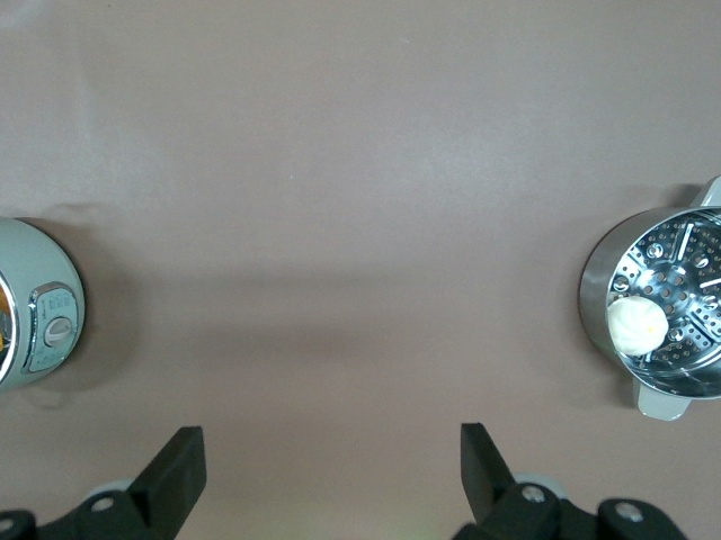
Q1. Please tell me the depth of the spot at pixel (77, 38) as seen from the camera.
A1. 60.0 cm.

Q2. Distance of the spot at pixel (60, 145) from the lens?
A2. 62.3 cm.

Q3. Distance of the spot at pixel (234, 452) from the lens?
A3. 67.2 cm.

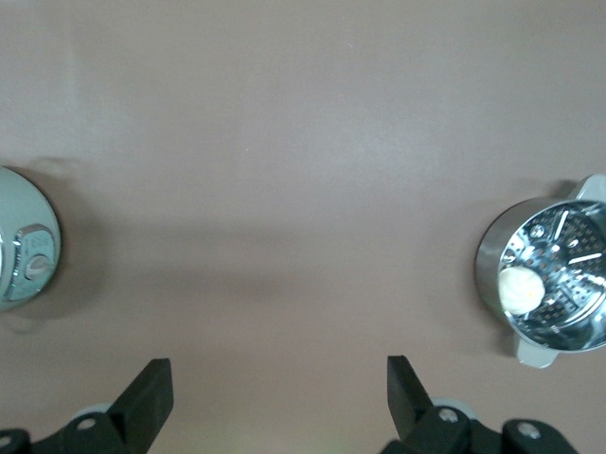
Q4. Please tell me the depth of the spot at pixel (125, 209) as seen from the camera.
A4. 62.9 cm.

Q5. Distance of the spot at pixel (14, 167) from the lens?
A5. 62.4 cm.

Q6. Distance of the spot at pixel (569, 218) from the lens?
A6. 60.6 cm.

